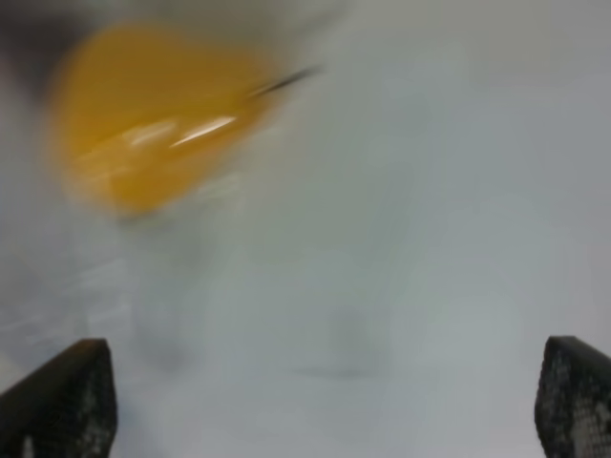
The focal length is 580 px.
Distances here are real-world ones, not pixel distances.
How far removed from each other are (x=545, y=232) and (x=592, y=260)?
2.0 cm

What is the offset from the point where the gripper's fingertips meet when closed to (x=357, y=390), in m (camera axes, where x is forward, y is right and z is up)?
(0.165, 0.022, -0.049)

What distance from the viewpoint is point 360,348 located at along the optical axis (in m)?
0.280

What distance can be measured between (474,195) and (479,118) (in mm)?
31

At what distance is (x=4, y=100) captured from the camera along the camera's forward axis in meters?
0.331

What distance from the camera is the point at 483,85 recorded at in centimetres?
22.9

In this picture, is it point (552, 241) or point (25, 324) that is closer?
point (552, 241)

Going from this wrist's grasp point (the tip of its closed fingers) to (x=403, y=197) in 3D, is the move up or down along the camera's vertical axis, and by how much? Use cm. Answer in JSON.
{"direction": "up", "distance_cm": 4.4}

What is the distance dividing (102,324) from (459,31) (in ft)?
0.820

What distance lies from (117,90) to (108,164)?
3.4 cm

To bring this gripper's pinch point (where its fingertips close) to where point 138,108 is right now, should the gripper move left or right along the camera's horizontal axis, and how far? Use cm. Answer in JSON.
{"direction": "left", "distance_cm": 7.9}

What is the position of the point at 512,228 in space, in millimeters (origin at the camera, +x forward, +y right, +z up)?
(239, 83, 1)

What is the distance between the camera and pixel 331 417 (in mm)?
295

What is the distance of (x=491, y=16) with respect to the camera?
0.728 ft

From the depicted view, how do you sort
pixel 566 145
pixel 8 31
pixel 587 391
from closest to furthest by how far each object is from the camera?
1. pixel 587 391
2. pixel 566 145
3. pixel 8 31

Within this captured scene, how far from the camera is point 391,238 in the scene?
26.0 centimetres

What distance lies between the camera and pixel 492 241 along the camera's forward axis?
0.798ft

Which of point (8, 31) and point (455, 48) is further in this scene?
point (8, 31)

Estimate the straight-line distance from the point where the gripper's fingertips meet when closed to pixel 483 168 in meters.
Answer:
0.146

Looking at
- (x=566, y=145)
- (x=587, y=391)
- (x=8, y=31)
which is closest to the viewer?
(x=587, y=391)

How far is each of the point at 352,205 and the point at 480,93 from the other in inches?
2.83

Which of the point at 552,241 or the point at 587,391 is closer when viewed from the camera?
the point at 587,391

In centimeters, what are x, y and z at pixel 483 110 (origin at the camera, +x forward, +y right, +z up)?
(23.2, 7.0, 4.7)

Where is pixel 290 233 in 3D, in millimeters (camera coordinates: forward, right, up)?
(280, -8, -2)

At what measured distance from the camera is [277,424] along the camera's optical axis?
30.9 centimetres

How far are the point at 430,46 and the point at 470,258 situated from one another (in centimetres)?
8.9

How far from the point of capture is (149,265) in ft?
1.044
